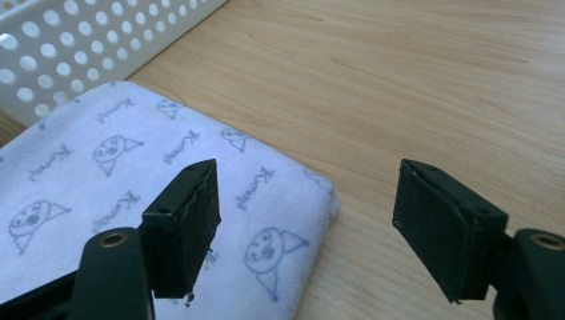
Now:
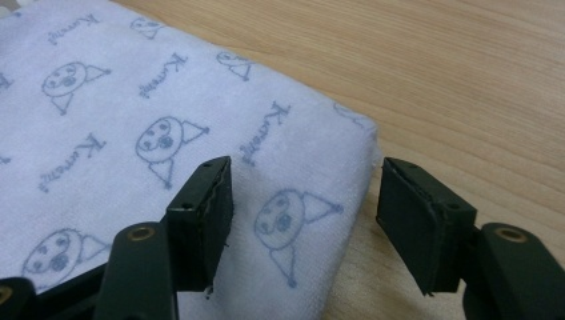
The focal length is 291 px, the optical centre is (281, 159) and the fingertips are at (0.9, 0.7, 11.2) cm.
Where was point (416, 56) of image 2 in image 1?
[370, 129]
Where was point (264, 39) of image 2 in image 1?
[256, 114]
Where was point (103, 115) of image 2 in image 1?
[137, 176]
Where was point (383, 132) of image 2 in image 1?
[343, 188]
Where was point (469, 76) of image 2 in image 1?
[408, 145]
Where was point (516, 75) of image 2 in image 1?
[441, 144]
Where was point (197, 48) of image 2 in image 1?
[207, 126]
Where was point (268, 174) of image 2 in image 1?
[257, 217]
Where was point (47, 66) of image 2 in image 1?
[96, 139]
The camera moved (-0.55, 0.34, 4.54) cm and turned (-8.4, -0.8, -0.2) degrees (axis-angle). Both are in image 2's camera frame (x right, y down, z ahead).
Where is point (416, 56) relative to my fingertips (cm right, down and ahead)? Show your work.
Same point in image 1: (370, 129)
Lens distortion: small
With the camera's turn undone = (370, 129) rotated by (8.4, 0.8, 0.2) degrees = (377, 85)
Disparity in x = 377 - 416 = -39 px
Pixels from centre = 377 - 281 = 96 px
Depth = (focal length * move right - pixels from centre * move ahead) / disparity = (291 * (-0.55) - 96 * 4.54) / (-39) = (-160.05 - 435.84) / (-39) = -595.89 / (-39) = 15.3 cm
Right of the camera = (x - centre x) * depth / focal length = (416 - 281) * 15.3 / 291 = 7.1 cm
Down from the camera = (y - centre y) * depth / focal length = (56 - 159) * 15.3 / 291 = -5.4 cm
From the fingertips = (right, down, depth) - fingertips = (7.1, -5.4, 15.3) - (0.9, 0.7, 11.2) = (6.2, -6.1, 4.1) cm
Would closing now pinch that exact spot? no
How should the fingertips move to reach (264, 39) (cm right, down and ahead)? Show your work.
Same point in image 1: (256, 114)
Lens distortion: small
With the camera's turn undone = (256, 114) rotated by (8.4, 0.8, 0.2) degrees = (260, 69)
Disparity in y = 69 - 39 = 30 px
Pixels from centre = 69 - 159 = -90 px
Depth = (focal length * move down - pixels from centre * move ahead) / disparity = (291 * 0.34 - (-90) * 4.54) / 30 = (98.94 - (-408.6)) / 30 = 507.54 / 30 = 16.9 cm
Right of the camera = (x - centre x) * depth / focal length = (264 - 281) * 16.9 / 291 = -1.0 cm
Down from the camera = (y - centre y) * depth / focal length = (39 - 159) * 16.9 / 291 = -7.0 cm
From the fingertips = (right, down, depth) - fingertips = (-1.0, -7.0, 16.9) - (0.9, 0.7, 11.2) = (-1.9, -7.7, 5.7) cm
Would closing now pinch that exact spot? no
